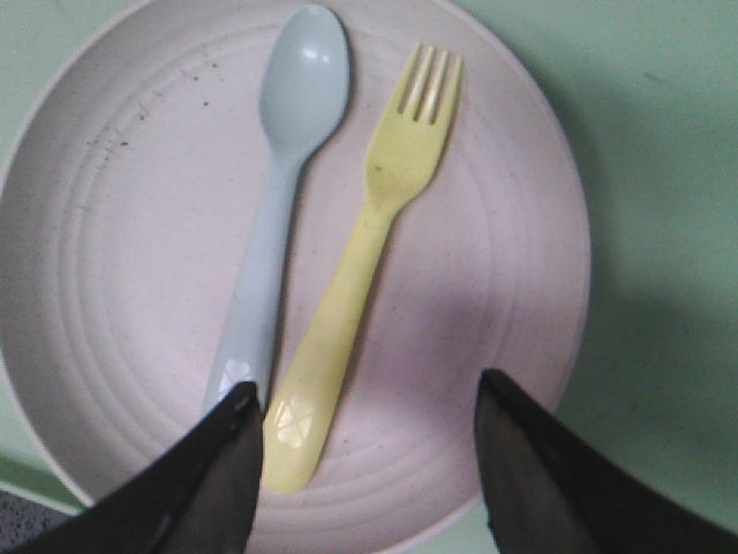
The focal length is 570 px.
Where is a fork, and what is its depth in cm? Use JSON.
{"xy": [411, 133], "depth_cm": 19.7}
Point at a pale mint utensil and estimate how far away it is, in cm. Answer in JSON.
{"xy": [303, 98], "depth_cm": 20.0}
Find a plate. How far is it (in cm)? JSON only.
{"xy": [136, 172], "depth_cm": 21.1}
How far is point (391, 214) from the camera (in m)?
0.20
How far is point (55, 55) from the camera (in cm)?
22.4
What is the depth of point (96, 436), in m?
0.19
